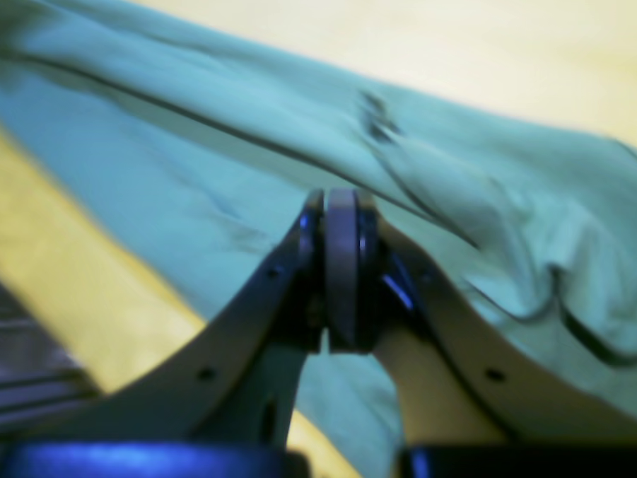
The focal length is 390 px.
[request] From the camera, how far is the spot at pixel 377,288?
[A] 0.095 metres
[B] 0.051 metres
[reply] [A] 0.095 metres
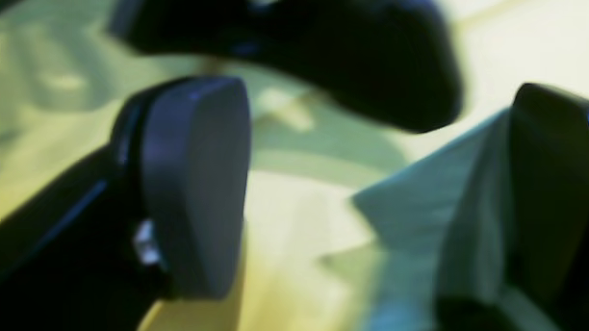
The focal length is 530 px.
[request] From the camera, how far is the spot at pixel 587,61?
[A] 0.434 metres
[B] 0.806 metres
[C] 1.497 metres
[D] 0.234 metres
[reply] [D] 0.234 metres
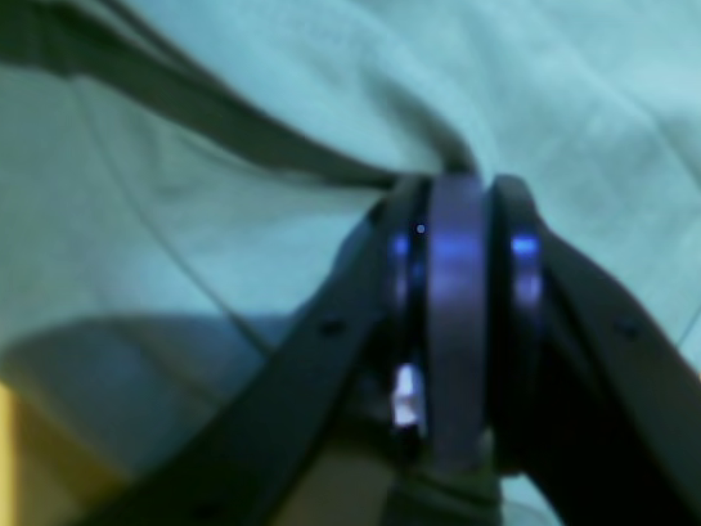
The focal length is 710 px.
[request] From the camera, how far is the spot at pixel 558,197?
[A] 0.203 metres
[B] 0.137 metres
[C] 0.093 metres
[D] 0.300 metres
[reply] [B] 0.137 metres
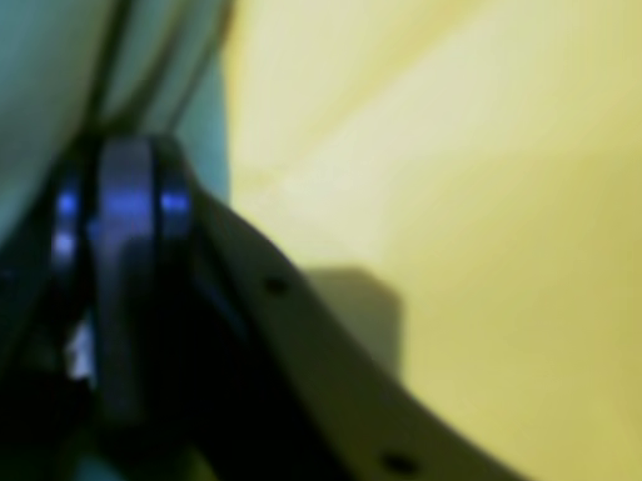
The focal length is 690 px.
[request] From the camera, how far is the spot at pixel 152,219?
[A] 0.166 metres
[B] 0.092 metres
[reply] [B] 0.092 metres
